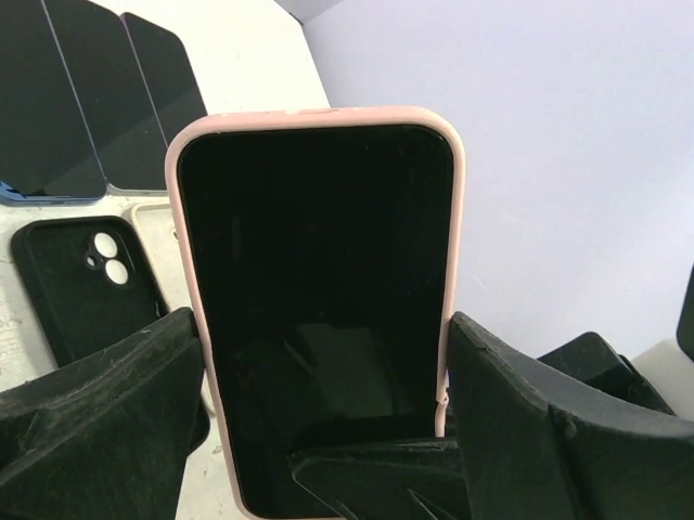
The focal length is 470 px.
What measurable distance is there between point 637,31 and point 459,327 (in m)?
0.777

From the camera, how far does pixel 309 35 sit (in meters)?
0.875

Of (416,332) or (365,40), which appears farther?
(365,40)

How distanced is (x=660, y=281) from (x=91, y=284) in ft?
2.481

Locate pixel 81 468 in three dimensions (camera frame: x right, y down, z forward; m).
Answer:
(-0.044, 0.035, 0.076)

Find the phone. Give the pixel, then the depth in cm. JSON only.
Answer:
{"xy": [316, 249], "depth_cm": 12.3}

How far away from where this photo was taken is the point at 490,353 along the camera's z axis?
0.344ft

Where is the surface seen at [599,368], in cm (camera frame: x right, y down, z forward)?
(9.1, 3.9, 17.0)

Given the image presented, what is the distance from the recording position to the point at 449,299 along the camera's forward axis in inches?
5.19

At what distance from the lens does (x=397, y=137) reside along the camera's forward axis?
11.0 centimetres

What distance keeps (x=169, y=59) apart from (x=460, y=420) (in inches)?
15.62

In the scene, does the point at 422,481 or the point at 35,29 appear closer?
the point at 422,481

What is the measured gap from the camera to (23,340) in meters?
0.221

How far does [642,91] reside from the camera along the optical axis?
0.697 m

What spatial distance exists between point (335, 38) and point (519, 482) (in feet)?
2.931

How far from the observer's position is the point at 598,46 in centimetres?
71.2

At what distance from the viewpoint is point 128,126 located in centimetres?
33.0

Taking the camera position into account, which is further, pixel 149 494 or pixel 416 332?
pixel 416 332
